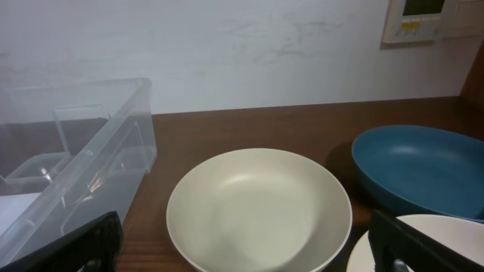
Query: My fingers vs the container at (x=96, y=174): how far apart, left to right? Report lengths in m. Count right as positive.
Result: -0.142
Query: How far past the fingertips, in the pointing direction, is the container at (x=96, y=174)? Report lengths in m.
Result: 0.129
